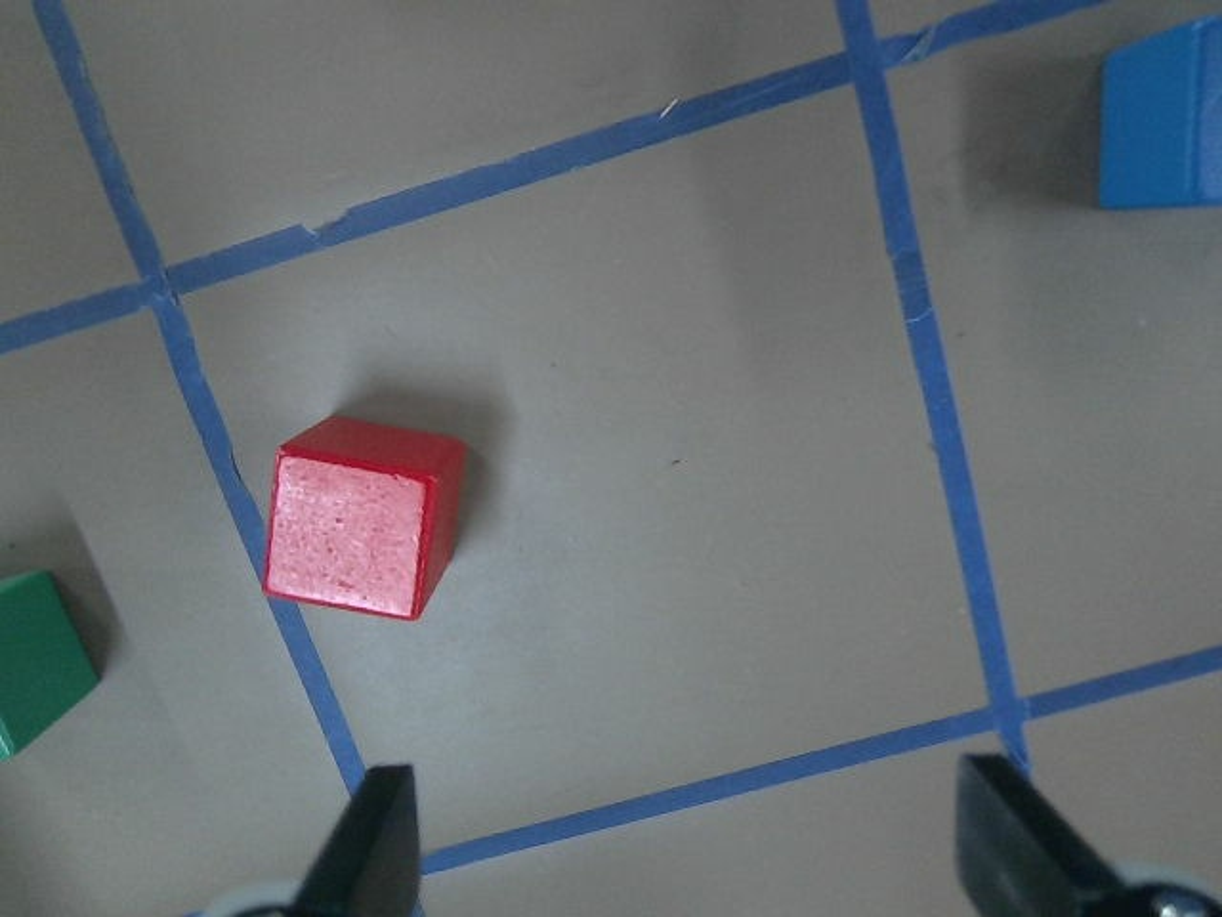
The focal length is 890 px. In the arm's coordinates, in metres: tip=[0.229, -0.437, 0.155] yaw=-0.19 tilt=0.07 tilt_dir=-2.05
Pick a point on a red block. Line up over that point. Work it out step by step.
Red block: at (363, 526)
Where the gripper would land: (657, 540)
Offset right in the image ≈ -0.089 m
Offset up in the image ≈ 0.020 m
Image right, in the arm's axes = (cos(yaw), sin(yaw)) = (cos(-0.19), sin(-0.19)) = (0.982, -0.189)
Image up, in the arm's axes = (-sin(yaw), cos(yaw)) = (0.189, 0.982)
Move = offset right × image right + offset up × image up = -0.089 × (0.982, -0.189) + 0.020 × (0.189, 0.982) = (-0.084, 0.036) m
Goal = tip + move = (0.229, -0.437) + (-0.084, 0.036) = (0.145, -0.401) m
Length of the move = √((-0.084)² + 0.036²) = 0.091 m
Lined up to begin with (within 0.02 m)? 0.091 ≥ 0.02, so no
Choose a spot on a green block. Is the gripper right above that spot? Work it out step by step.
Green block: at (48, 677)
Where the gripper would land: (657, 540)
Offset right in the image ≈ -0.215 m
Offset up in the image ≈ -0.038 m
Image right, in the arm's axes = (cos(yaw), sin(yaw)) = (cos(-0.19), sin(-0.19)) = (0.982, -0.189)
Image up, in the arm's axes = (-sin(yaw), cos(yaw)) = (0.189, 0.982)
Move = offset right × image right + offset up × image up = -0.215 × (0.982, -0.189) + (-0.038) × (0.189, 0.982) = (-0.218, 0.003) m
Goal = tip + move = (0.229, -0.437) + (-0.218, 0.003) = (0.011, -0.434) m
Length of the move = √((-0.218)² + 0.003²) = 0.218 m
Lined up (within 0.02 m)? 0.218 ≥ 0.02, so no
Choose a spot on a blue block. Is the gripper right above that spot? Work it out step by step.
Blue block: at (1159, 161)
Where the gripper would land: (657, 540)
Offset right in the image ≈ 0.147 m
Offset up in the image ≈ 0.121 m
Image right, in the arm's axes = (cos(yaw), sin(yaw)) = (cos(-0.19), sin(-0.19)) = (0.982, -0.189)
Image up, in the arm's axes = (-sin(yaw), cos(yaw)) = (0.189, 0.982)
Move = offset right × image right + offset up × image up = 0.147 × (0.982, -0.189) + 0.121 × (0.189, 0.982) = (0.167, 0.091) m
Goal = tip + move = (0.229, -0.437) + (0.167, 0.091) = (0.396, -0.346) m
Length of the move = √(0.167² + 0.091²) = 0.190 m
Lined up (within 0.02 m)? 0.190 ≥ 0.02, so no
